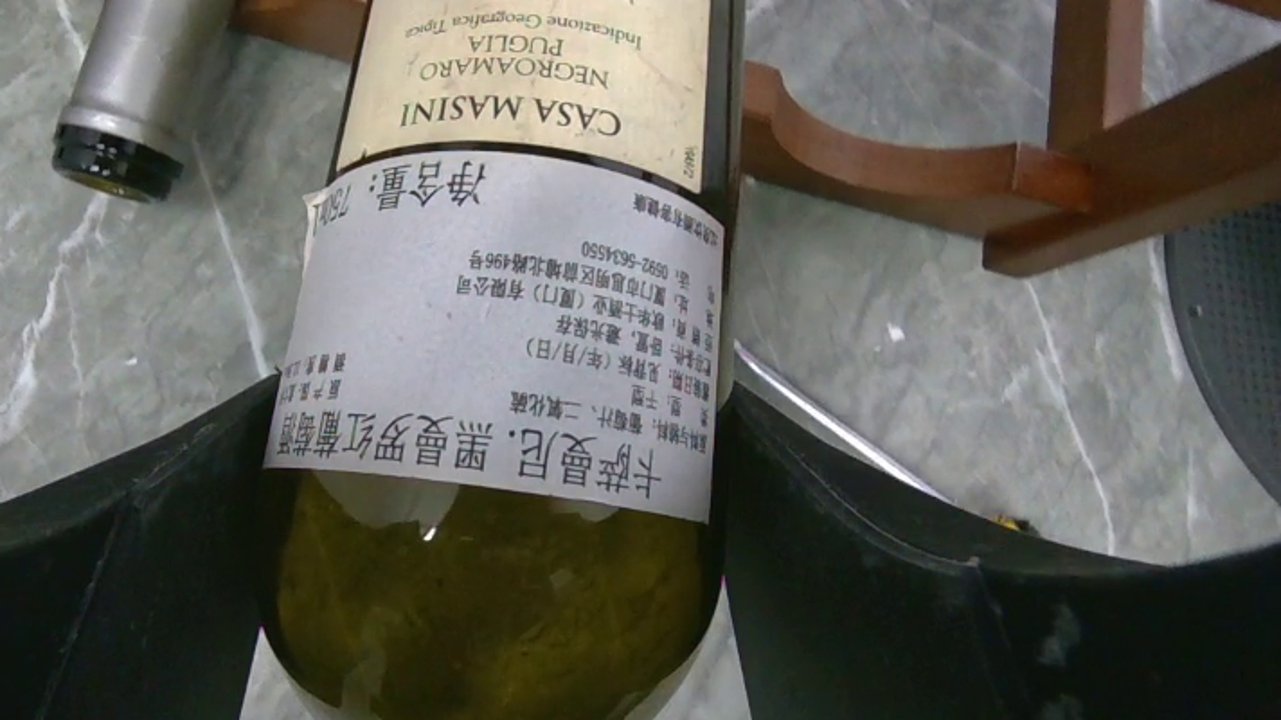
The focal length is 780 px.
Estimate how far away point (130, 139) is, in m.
0.18
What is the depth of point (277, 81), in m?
0.23
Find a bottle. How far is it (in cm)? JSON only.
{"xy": [488, 508], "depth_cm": 9.3}
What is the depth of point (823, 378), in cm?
23.4
